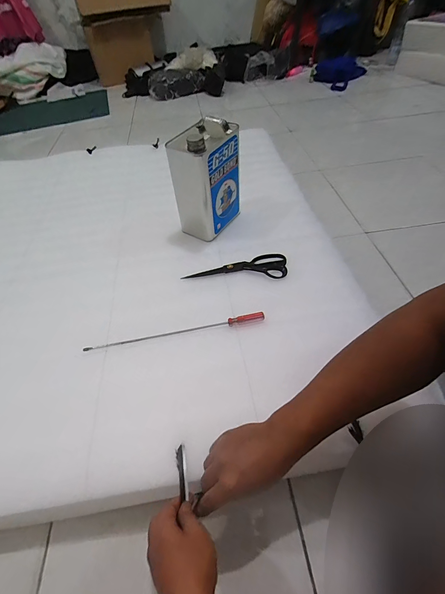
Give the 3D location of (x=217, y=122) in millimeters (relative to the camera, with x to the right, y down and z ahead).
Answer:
(-12, -394, 654)

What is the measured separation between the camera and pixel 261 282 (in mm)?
647

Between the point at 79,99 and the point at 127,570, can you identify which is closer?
the point at 127,570

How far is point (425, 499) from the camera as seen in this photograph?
0.41 meters

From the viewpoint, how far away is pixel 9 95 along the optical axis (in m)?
1.92

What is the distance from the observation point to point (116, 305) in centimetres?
63.4

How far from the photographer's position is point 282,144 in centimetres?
131.0

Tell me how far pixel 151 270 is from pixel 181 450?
405mm

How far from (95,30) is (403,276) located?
226.5 cm

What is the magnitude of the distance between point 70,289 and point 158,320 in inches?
8.94

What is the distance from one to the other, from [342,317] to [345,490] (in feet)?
0.95

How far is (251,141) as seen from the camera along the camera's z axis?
1059 mm

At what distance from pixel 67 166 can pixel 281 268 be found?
2.923ft

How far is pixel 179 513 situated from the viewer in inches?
14.37

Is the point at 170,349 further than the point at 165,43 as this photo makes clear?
No

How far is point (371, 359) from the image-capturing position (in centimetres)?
32.9

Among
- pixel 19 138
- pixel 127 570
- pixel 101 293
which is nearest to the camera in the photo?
pixel 127 570

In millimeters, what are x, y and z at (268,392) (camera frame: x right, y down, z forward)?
(77, 159, 484)

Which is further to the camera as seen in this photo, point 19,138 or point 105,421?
point 19,138

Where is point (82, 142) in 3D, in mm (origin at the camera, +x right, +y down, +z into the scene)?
(-776, -857, 1588)

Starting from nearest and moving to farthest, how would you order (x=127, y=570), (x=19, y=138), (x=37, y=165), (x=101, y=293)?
(x=127, y=570)
(x=101, y=293)
(x=37, y=165)
(x=19, y=138)

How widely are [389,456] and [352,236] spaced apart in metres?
0.59

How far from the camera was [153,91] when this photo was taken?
1.73m
